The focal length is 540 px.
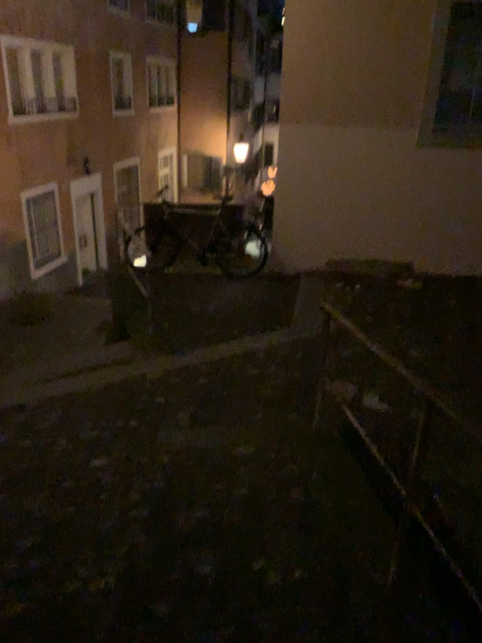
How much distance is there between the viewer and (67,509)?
2.40m

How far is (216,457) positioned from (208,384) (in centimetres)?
119

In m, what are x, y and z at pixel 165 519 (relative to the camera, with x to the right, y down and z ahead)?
(-0.32, 0.88, 2.29)

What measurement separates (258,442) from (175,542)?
1025mm

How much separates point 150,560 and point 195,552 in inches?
6.7

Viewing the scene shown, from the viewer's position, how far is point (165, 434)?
3.23 metres

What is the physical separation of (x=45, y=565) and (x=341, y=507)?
4.02 feet

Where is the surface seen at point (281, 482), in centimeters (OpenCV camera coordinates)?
(20, 80, 257)

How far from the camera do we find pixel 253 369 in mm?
4305

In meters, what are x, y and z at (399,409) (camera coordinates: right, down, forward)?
(1.11, 0.66, 3.75)

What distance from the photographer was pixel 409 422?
3.62 meters

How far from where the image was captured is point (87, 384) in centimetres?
411

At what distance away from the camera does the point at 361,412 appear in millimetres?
3787

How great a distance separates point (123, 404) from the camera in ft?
12.2

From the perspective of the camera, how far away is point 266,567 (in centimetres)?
194

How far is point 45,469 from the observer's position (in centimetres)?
280
